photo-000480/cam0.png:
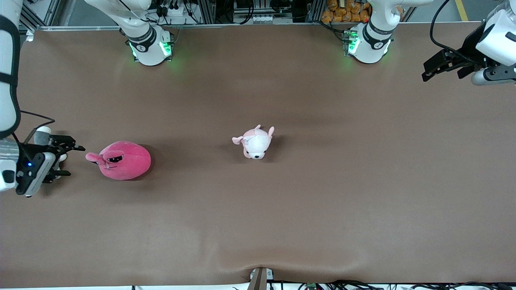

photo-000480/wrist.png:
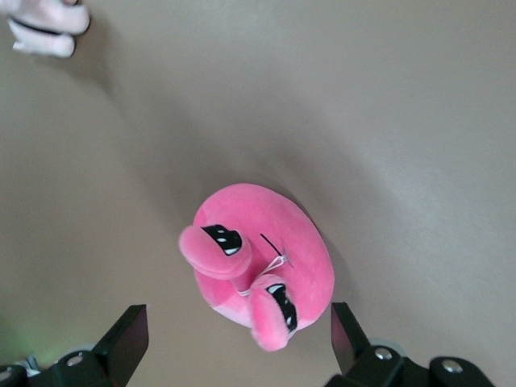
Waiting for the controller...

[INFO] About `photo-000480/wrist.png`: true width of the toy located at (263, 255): 18 centimeters.
